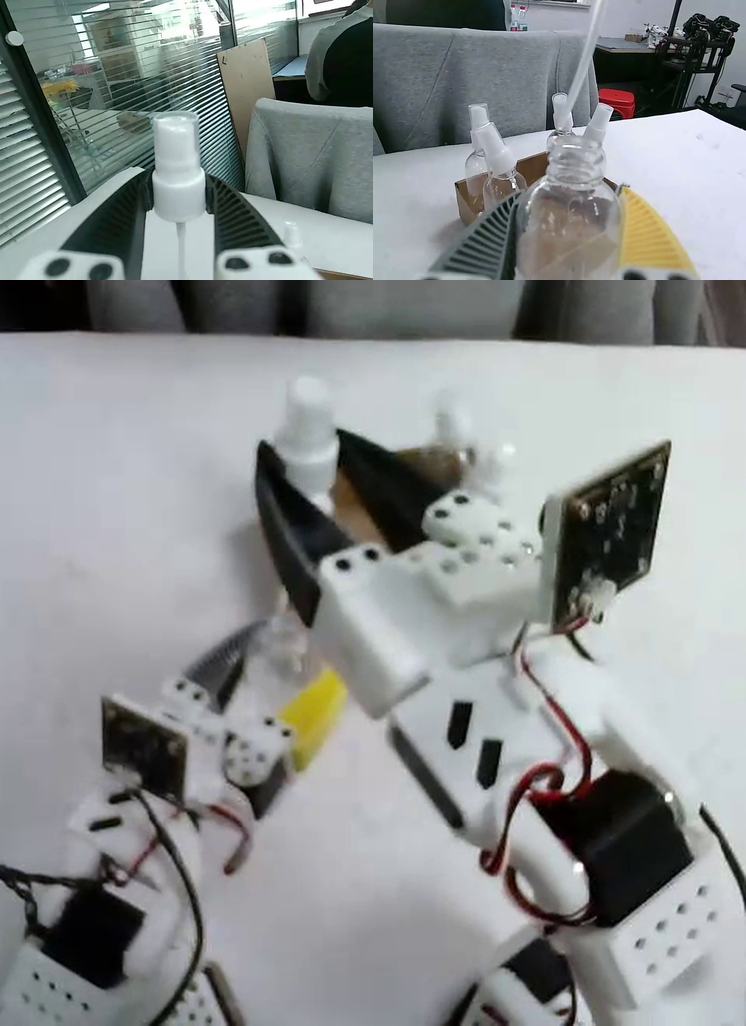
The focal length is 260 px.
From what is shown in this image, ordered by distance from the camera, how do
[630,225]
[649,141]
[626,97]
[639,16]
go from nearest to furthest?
1. [630,225]
2. [649,141]
3. [626,97]
4. [639,16]

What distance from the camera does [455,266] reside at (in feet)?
0.26

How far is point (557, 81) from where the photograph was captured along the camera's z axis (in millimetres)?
538

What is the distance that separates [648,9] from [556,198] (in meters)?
2.69

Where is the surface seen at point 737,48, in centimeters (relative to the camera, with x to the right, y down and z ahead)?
(140.7, -73.6, 209.1)

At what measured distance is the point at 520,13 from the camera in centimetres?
201.6

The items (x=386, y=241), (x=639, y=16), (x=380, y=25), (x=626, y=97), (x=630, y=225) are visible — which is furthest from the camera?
(x=639, y=16)

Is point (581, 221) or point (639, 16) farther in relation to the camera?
point (639, 16)

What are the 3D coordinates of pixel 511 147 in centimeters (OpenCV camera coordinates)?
(-9.1, 1.4, 49.4)

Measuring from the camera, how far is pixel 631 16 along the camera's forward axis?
235.8 centimetres

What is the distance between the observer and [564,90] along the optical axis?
556mm

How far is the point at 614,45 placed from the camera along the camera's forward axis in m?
1.98

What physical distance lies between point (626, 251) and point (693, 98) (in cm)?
243.6

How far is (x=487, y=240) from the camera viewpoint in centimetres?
8.8

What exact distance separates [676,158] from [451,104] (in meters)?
0.42

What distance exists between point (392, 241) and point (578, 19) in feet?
7.34

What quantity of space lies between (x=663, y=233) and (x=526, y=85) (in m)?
0.44

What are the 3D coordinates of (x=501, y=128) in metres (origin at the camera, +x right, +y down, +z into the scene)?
(-0.113, -0.023, 0.509)

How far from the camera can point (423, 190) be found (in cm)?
37.4

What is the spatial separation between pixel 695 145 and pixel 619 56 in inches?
65.19

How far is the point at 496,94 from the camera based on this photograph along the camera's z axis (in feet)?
1.56

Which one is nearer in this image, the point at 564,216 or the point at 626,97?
the point at 564,216
